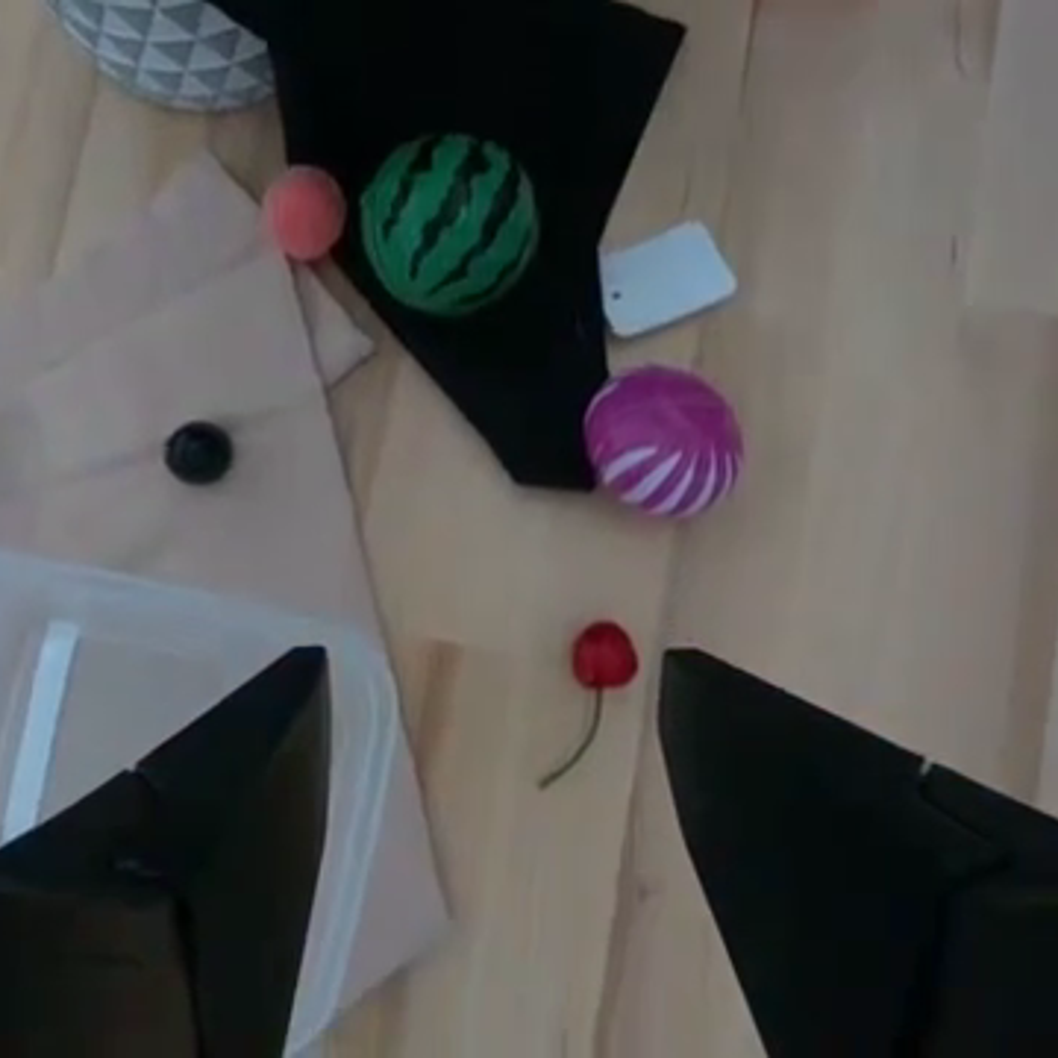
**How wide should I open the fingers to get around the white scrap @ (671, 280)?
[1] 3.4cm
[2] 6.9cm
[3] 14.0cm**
1

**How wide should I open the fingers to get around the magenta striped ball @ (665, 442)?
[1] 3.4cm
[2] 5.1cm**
2

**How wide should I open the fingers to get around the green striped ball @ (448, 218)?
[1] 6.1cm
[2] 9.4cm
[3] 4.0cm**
1

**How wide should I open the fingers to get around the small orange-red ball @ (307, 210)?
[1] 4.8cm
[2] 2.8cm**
2

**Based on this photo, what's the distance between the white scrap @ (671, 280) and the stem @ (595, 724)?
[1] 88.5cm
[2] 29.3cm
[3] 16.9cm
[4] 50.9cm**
3

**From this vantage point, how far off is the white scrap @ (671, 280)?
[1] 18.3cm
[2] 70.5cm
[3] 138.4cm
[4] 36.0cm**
4

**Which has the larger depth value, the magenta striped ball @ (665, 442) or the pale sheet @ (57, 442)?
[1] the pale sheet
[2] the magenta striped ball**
1

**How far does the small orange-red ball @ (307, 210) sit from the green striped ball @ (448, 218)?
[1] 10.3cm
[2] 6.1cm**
2

